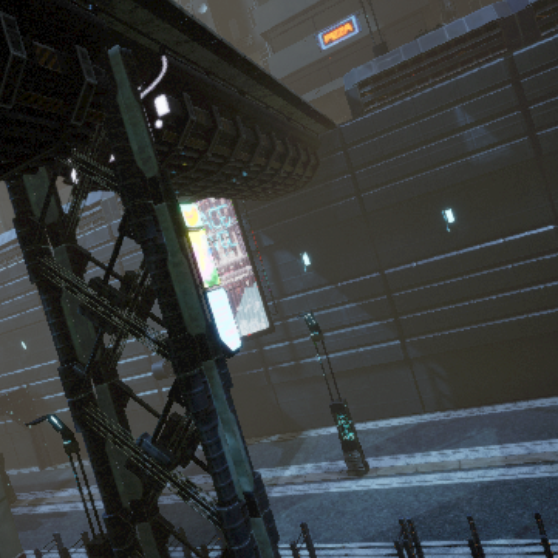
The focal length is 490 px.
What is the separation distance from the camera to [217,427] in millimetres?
8423

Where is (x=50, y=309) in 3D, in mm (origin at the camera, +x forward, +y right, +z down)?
(8981, -4435, 598)

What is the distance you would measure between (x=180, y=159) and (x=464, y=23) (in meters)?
14.0

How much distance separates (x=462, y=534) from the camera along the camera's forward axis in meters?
12.4

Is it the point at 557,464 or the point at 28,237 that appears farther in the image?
the point at 557,464

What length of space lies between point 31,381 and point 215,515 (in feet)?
76.3

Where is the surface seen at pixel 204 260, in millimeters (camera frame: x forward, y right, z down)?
(9894, -1558, -370)

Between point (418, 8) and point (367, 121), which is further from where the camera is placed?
point (418, 8)

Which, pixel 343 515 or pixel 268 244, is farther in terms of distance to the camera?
pixel 268 244

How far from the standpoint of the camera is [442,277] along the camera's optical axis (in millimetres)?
19777

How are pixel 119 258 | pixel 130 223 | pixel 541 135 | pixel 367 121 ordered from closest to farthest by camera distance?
pixel 130 223, pixel 541 135, pixel 367 121, pixel 119 258

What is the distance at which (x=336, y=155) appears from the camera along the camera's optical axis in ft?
66.9

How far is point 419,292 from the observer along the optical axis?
65.8 ft

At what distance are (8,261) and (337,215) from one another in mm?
19481

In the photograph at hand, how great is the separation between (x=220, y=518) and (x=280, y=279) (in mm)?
14340

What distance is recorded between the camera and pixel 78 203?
31.7 feet

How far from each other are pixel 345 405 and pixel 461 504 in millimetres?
4285

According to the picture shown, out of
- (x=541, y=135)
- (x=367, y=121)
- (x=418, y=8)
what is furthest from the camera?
(x=418, y=8)

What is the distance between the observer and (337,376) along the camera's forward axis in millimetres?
21669

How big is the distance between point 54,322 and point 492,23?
17997mm

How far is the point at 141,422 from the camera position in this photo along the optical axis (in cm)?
2523

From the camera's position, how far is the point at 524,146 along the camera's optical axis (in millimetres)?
18469

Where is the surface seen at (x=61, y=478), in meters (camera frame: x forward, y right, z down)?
(24.46, -11.54, 10.52)
